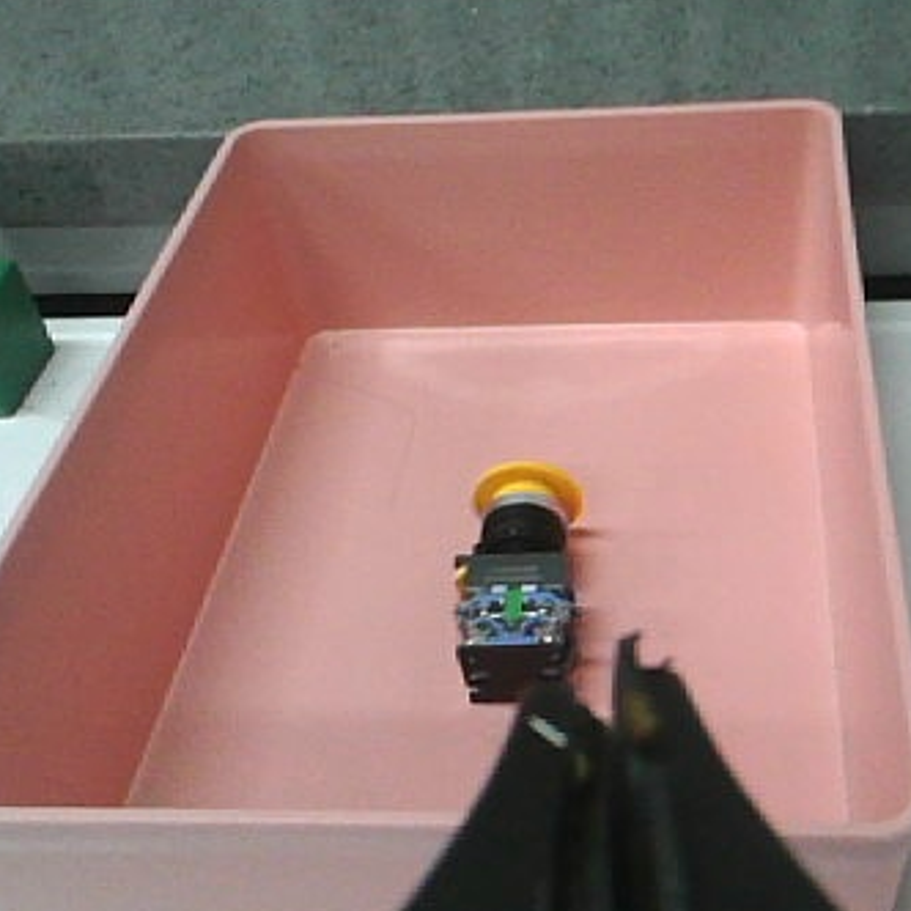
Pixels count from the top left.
sideways offset the pink plastic bin near (190, 742) vs gripper
(in metres)

Roughly 0.130 metres to the left for the pink plastic bin near (190, 742).

How far does the hand have to reach forward to get level with the pink plastic bin near (190, 742)? (in metres)

It's 0.271 metres.

